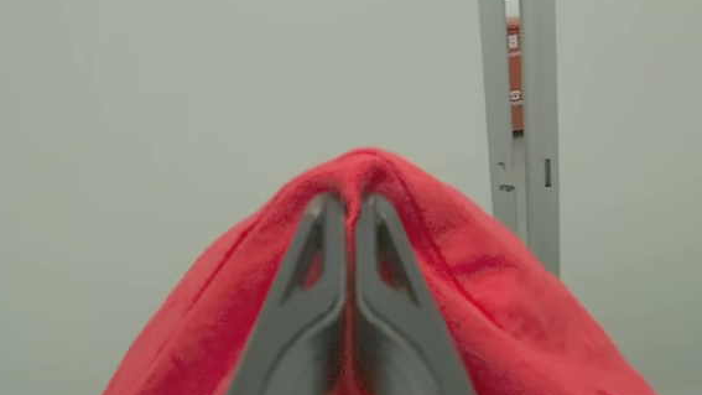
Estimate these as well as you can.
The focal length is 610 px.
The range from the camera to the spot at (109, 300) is 71.0 centimeters.
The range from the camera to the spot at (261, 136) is 67.7 centimeters.
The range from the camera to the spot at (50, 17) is 61.4 centimeters.
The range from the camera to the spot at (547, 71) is 68.8 centimeters.
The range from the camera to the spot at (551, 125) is 70.8 centimeters.
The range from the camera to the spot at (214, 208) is 69.4 centimeters.
